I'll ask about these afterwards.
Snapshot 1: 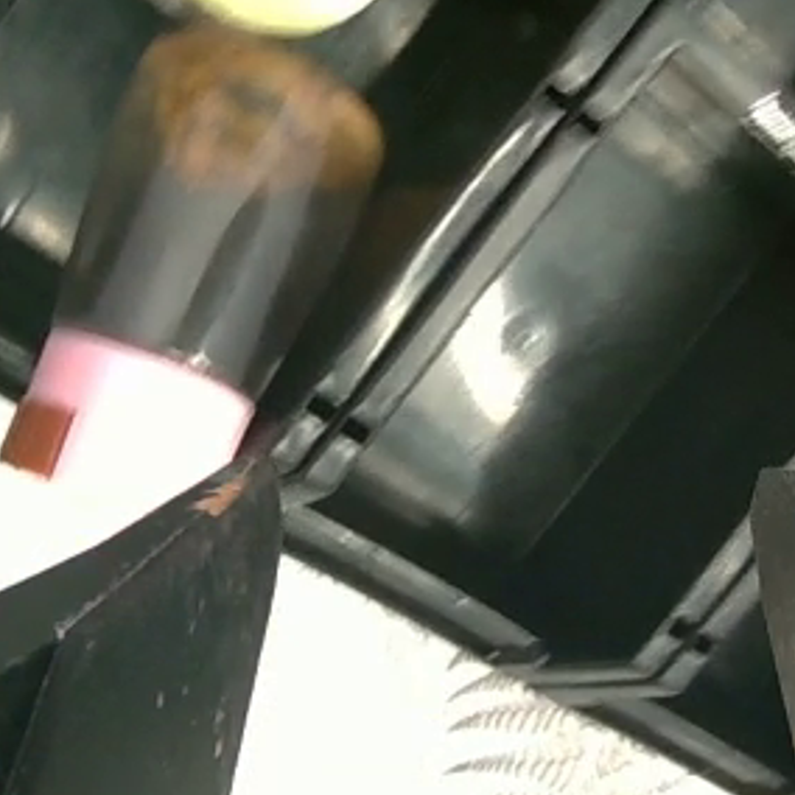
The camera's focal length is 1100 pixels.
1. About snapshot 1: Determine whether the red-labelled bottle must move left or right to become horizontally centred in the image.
right
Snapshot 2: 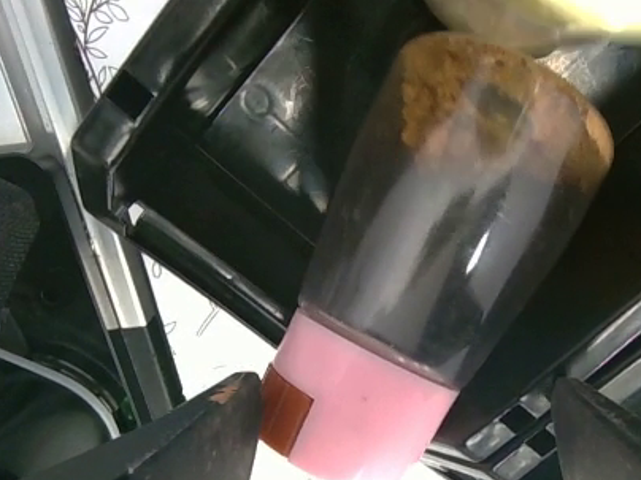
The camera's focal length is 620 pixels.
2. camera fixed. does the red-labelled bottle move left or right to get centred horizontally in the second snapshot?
left
